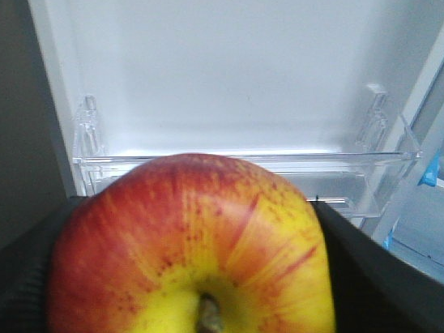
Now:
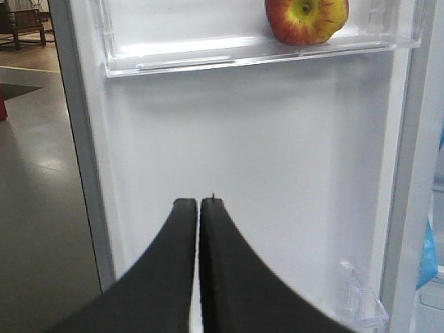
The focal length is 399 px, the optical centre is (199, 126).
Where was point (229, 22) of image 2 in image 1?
[211, 138]
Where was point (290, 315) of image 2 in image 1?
on the gripper
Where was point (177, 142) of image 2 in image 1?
hidden
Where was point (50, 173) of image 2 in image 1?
hidden
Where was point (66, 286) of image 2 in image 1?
hidden
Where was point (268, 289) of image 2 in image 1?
on the gripper
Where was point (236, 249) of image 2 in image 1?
on the gripper
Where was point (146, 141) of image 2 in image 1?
hidden
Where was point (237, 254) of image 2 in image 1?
on the gripper
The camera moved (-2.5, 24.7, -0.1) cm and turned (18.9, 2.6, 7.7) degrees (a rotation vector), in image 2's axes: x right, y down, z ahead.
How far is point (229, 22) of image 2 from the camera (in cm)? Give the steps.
Same point in image 1: (211, 138)
Lens distortion: small
Corrected for the turn = (211, 138) rotated by (-18.9, -2.6, -7.7) degrees = (204, 275)
Shift in y = 275 - 22 = 253 px
Pixels from centre = 275 - 126 = 149 px
Depth = (focal length × move down - pixels from centre × move ahead) / shift = (399 × 24.7 - 149 × (-0.1)) / 253 = (9855.3 - (-14.9)) / 253 = 9870.2 / 253 = 39.0 cm
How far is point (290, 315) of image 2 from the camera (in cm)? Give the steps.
Same point in image 1: it moves with the camera, so can't triangulate
Estimated depth ≈ 6.3 cm
